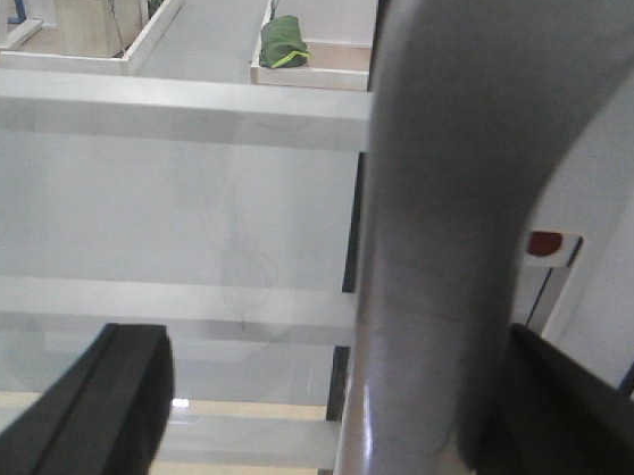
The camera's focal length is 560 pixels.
> Tell me how much more distant the point at [393, 452] is than the point at [510, 15]. [millimeters] Reply in plain English.
My estimate is 42 mm.
> Depth of the handle located at [440, 244] from the viewer? [millimeters] Reply in plain English.
The camera is 81 mm from the handle located at [440, 244].
> Check whether the distance from the camera to the point at [105, 388] is below 70 mm.
no
> Tell me how far into the scene the point at [553, 141] sits, measured from the camera. [millimeters] Reply in plain English.
Estimated at 73 mm.
> In terms of depth, which comes first from the camera: the point at [542, 346] or the point at [411, 53]? Reply in plain English.
I'd say the point at [411, 53].
> From the camera's point of view, is the point at [407, 57] more than 32 mm away?
yes
